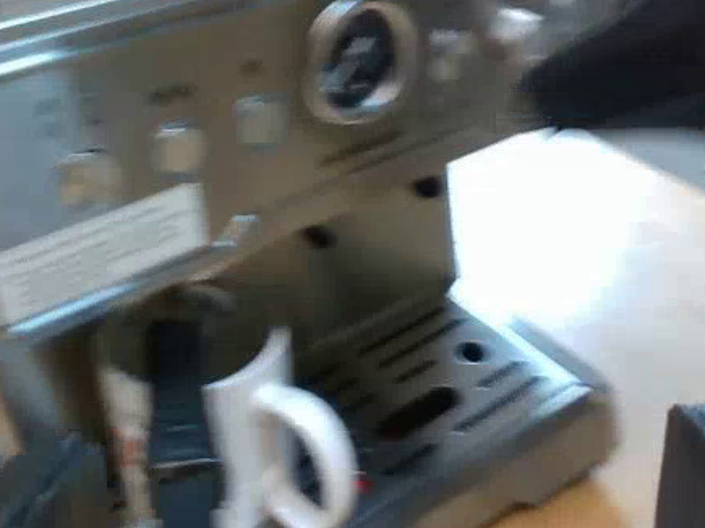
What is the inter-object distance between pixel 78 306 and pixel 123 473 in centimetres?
16.6

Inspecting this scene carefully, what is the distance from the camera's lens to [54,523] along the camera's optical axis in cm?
9.9

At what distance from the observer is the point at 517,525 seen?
52.1 centimetres

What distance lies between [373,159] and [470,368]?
0.692ft

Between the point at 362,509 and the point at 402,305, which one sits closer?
the point at 362,509

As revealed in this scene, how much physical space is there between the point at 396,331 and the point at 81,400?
0.619ft

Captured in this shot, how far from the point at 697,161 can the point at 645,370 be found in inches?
41.76

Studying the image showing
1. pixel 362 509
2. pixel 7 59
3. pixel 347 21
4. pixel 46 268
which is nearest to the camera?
pixel 7 59

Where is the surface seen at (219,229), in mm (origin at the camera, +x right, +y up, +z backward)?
(-44, 12, -324)

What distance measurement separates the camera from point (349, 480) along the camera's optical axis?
406 millimetres

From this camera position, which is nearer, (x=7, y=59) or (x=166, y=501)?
(x=7, y=59)

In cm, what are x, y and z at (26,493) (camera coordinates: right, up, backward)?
(-3.2, -2.3, -9.7)

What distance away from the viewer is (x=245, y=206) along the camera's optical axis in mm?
327

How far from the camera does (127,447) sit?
0.421 m

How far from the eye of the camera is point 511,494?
501mm

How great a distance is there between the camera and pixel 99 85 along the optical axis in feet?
0.897

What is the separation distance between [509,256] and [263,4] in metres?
0.450

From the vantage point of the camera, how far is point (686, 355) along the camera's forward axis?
63.5 cm

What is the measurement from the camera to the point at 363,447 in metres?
0.489

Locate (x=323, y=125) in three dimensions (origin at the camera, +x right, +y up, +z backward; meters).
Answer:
(-0.010, 0.047, -0.334)

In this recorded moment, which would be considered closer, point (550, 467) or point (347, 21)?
point (347, 21)

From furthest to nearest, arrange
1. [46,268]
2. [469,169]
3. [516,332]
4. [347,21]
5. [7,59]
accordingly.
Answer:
[469,169]
[516,332]
[347,21]
[46,268]
[7,59]

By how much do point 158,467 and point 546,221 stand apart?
51.7 cm
